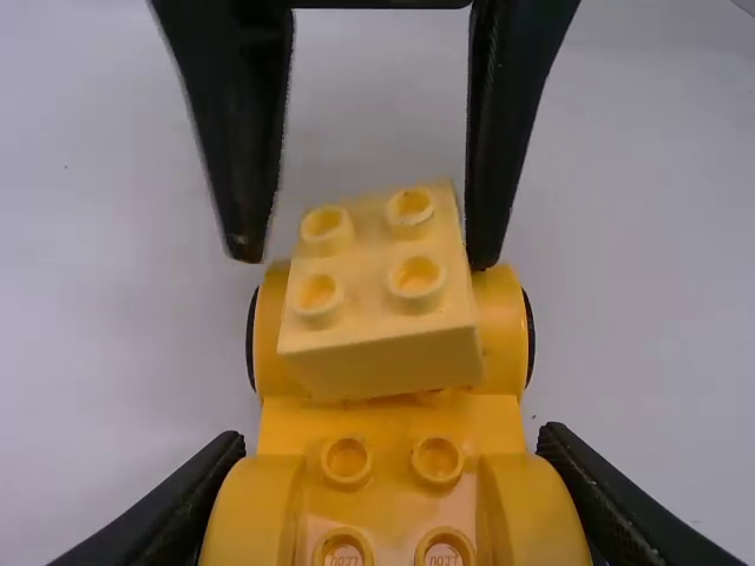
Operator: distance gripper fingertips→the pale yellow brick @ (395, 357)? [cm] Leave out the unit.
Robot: 2.9
